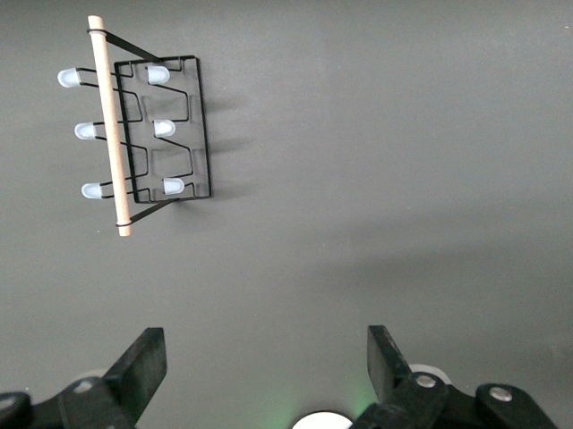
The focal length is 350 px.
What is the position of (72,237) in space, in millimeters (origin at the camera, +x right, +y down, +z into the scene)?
(-389, 34, 616)

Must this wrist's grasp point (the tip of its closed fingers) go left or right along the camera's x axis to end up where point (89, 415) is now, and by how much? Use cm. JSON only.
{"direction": "left", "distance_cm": 4.1}

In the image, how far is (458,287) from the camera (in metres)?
0.621

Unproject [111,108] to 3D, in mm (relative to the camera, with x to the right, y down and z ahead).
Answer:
(-190, -117, 368)

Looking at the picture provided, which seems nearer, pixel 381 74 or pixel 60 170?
pixel 381 74

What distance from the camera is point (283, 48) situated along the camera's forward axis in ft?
1.779

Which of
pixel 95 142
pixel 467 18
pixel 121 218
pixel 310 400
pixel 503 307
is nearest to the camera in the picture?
pixel 121 218

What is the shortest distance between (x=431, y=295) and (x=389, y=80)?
380mm

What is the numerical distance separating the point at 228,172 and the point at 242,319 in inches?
10.68

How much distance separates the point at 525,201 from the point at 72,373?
896mm

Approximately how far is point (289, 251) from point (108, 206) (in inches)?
12.84

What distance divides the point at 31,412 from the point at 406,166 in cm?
56.7

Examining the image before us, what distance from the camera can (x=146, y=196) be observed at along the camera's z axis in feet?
1.958

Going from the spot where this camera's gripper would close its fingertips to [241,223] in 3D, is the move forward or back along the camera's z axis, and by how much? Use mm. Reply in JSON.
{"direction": "forward", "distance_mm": 440}

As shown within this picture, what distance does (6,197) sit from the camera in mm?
603

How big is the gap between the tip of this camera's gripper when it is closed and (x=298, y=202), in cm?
44.0

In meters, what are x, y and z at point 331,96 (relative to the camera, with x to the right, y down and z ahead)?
(0.068, -0.197, 0.556)

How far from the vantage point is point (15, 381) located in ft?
2.237

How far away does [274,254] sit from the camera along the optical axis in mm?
615

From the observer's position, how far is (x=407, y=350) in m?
0.651

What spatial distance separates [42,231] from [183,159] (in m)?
0.292

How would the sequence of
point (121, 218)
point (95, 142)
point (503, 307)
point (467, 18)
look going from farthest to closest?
point (503, 307) → point (95, 142) → point (467, 18) → point (121, 218)

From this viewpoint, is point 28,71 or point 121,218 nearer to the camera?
point 121,218

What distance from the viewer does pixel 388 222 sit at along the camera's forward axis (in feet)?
1.964

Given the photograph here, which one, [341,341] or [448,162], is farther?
[341,341]

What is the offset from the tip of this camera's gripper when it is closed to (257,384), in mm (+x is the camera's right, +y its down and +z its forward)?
(-52, 263, 509)

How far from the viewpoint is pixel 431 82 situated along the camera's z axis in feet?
1.799
